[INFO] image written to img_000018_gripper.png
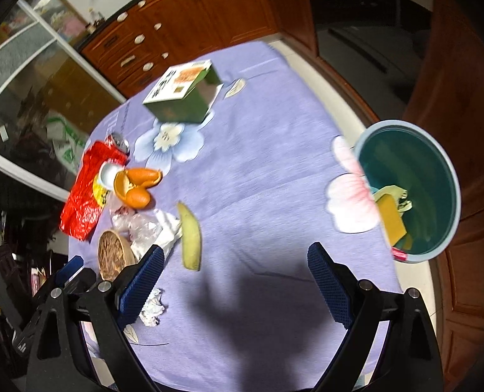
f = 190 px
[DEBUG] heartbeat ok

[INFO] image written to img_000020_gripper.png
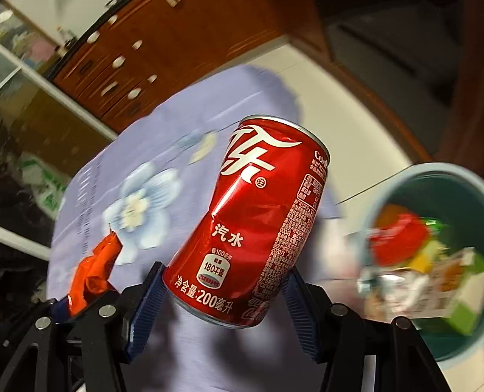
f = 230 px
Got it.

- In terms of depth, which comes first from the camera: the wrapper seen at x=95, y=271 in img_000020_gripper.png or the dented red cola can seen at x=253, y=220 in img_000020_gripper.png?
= dented red cola can
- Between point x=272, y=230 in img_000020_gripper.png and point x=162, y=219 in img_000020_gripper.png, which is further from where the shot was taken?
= point x=162, y=219 in img_000020_gripper.png
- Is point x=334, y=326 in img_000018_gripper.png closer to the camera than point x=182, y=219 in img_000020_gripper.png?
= yep
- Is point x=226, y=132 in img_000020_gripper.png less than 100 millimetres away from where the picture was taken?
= nope
